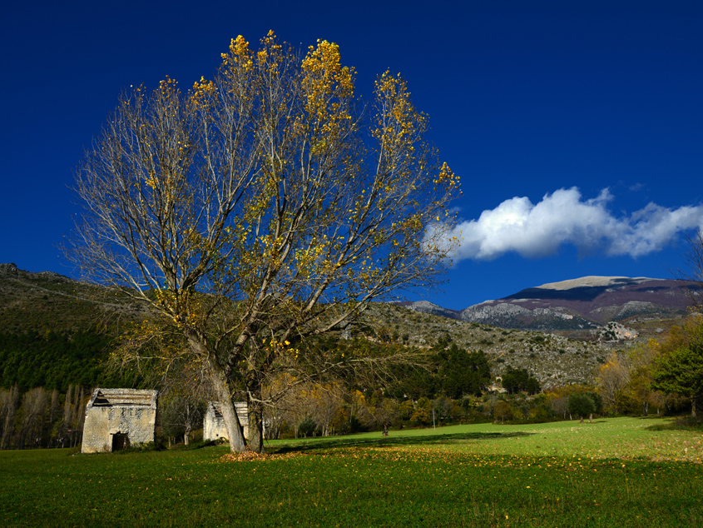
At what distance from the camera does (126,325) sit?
16.4m

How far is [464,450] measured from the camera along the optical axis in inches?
700

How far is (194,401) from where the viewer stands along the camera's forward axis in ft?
64.2

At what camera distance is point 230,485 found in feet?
31.0

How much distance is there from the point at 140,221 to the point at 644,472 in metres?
16.8

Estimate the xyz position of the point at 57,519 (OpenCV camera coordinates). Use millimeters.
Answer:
(-4366, 3786, 6514)

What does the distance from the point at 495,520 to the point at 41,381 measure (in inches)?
2694

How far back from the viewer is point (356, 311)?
1754cm

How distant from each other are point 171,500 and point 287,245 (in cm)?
1050

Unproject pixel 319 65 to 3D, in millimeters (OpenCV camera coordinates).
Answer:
(-1238, -7674, 17222)

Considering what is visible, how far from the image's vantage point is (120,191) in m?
16.3

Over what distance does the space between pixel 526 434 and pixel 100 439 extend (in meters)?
27.6

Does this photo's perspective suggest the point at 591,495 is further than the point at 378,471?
No

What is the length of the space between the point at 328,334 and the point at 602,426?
27.8 meters

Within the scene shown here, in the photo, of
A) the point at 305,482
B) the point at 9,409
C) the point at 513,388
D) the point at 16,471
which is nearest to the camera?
the point at 305,482

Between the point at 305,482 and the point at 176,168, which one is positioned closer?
the point at 305,482

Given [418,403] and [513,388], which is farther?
[513,388]

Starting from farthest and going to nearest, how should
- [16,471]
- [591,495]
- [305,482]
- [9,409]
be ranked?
[9,409], [16,471], [305,482], [591,495]

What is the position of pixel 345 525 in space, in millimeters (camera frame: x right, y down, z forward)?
(-83, 3479, 5953)

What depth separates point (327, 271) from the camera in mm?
15858

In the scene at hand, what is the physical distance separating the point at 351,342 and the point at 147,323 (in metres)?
7.77

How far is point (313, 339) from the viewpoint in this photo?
61.8 ft

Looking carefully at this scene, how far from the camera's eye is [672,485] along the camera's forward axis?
26.8 ft
